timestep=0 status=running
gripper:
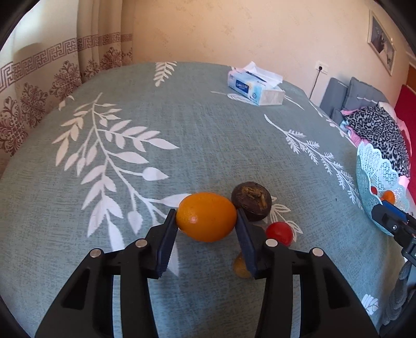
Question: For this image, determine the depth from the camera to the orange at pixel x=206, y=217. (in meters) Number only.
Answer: 0.101

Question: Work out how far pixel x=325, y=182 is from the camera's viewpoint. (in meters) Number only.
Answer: 0.195

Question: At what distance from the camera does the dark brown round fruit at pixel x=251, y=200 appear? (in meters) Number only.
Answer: 0.135

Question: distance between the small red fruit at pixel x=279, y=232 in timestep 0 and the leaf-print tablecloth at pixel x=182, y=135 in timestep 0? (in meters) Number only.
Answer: 0.170

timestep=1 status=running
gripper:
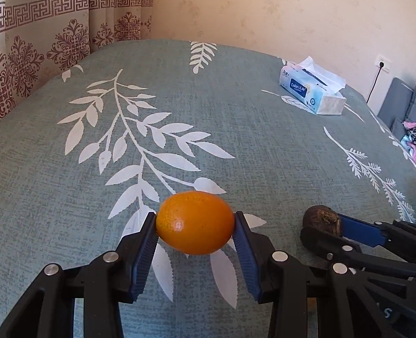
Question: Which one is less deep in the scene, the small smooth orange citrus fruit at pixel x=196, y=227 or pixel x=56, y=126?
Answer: small smooth orange citrus fruit at pixel x=196, y=227

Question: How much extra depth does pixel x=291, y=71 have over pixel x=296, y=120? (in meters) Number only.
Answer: 0.064

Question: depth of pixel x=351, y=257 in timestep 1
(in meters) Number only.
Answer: 0.089

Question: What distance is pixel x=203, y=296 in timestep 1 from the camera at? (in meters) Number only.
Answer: 0.118

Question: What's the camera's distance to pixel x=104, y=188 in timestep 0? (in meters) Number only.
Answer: 0.144

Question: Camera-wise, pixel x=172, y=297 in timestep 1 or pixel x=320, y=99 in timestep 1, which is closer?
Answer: pixel x=172, y=297 in timestep 1

